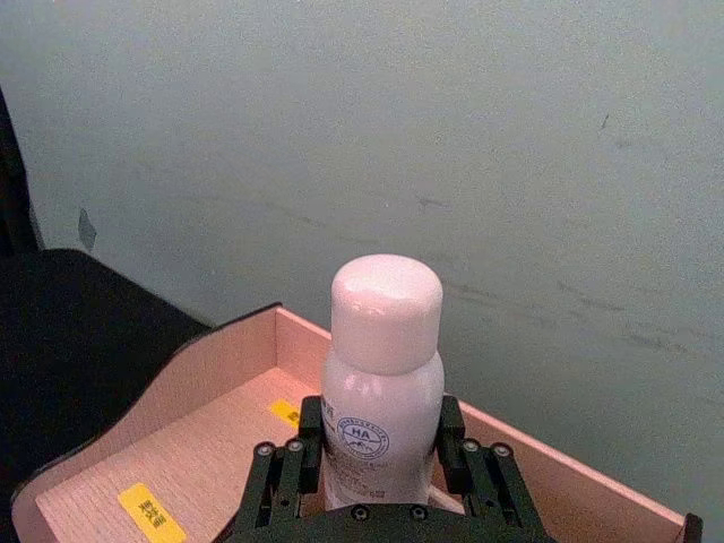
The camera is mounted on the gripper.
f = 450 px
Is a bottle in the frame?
Yes
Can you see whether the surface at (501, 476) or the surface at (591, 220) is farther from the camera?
surface at (591, 220)
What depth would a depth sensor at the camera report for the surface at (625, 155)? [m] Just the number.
0.246
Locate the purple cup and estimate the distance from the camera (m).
Purple cup not visible
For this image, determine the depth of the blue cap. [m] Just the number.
Can't see any blue cap
